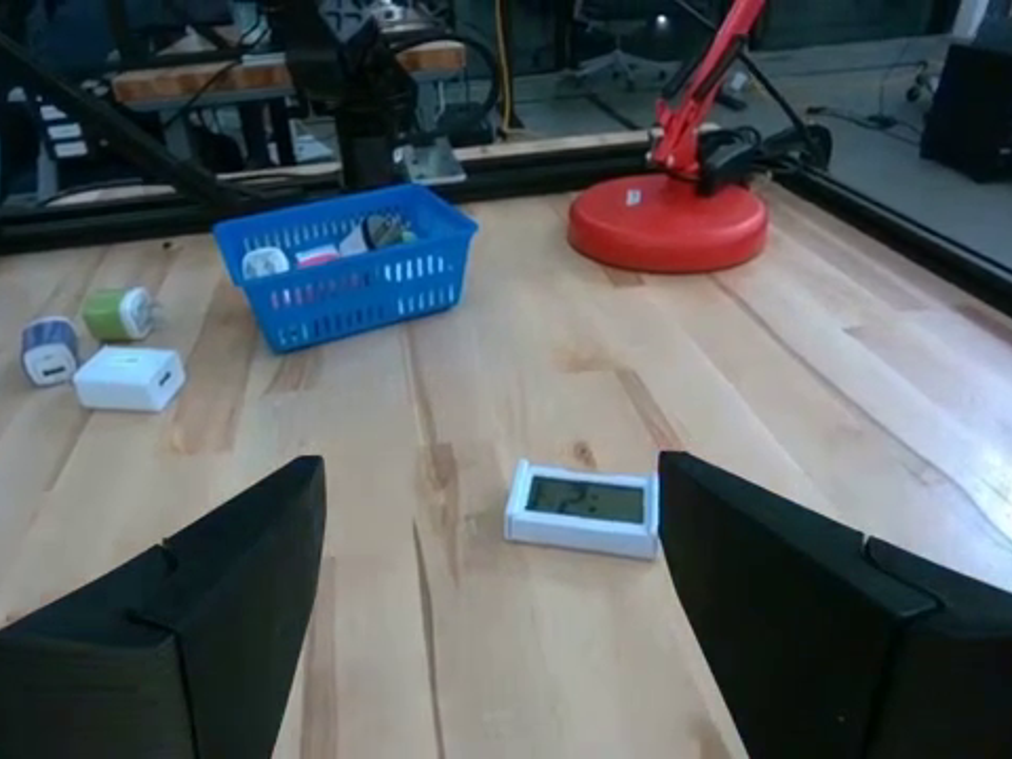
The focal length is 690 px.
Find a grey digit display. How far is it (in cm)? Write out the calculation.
Pixel: (559, 496)
Opposite edges: (529, 493), (644, 506)
Size in the image = sqrt((644 - 529)^2 + (506 - 493)^2) = 116 px
Real size ≈ 4.7 cm
Depth = focal length * real size / size in the image = 690 * 4.7 / 116 = 28.0 cm
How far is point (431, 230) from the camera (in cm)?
47.7
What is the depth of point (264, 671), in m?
0.079
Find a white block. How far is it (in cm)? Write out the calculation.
Pixel: (129, 380)
Opposite edges: (129, 348), (129, 410)
Size in the image = 410 - 348 = 62 px
Real size ≈ 3.6 cm
Depth = focal length * real size / size in the image = 690 * 3.6 / 62 = 40.1 cm
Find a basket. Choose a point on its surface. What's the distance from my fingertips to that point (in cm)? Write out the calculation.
Where the fingertips would meet: pixel (506, 491), depth ≈ 10.9 cm
Basket: pixel (315, 304), depth ≈ 41.1 cm
Forward = object depth - fingertip depth = 41.1 - 10.9 = 30.2 cm
Right of the fingertips ≈ -8.5 cm
Down from the fingertips ≈ -6.0 cm
Straight-line distance = sqrt(forward^2 + right^2 + down^2) = sqrt(30.2^2 + (-8.5)^2 + (-6.0)^2) = 31.9 cm
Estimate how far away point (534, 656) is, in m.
0.240
